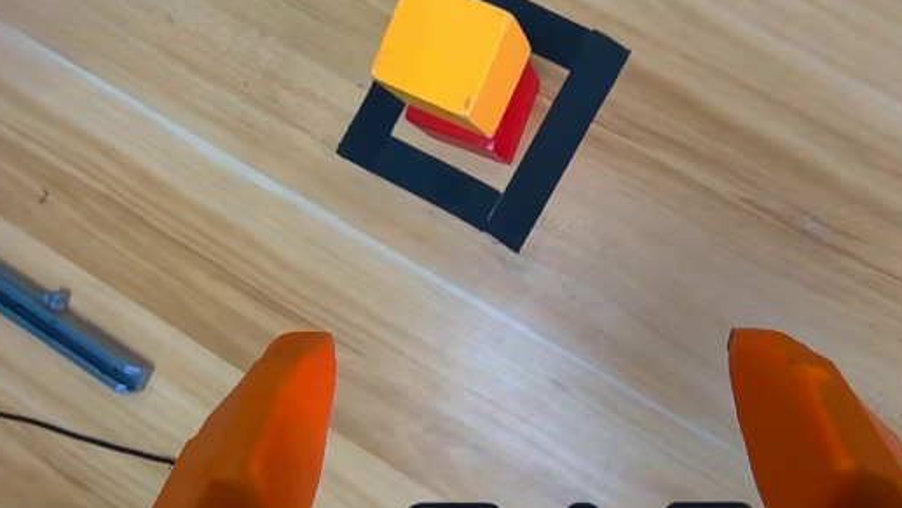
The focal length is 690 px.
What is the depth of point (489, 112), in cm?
25.1
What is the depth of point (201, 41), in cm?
34.0
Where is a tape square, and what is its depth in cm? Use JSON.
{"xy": [548, 145], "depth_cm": 31.0}
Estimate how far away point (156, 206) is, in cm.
34.8
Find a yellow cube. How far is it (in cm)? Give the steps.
Location: (452, 53)
Opposite edges: (388, 27), (516, 82)
Size in pixels = sqrt((516 - 388)^2 + (82 - 27)^2) = 139 px
Physical size ≈ 5.1 cm
Depth = focal length * physical size / size in pixels = 690 * 5.1 / 139 = 25.3 cm
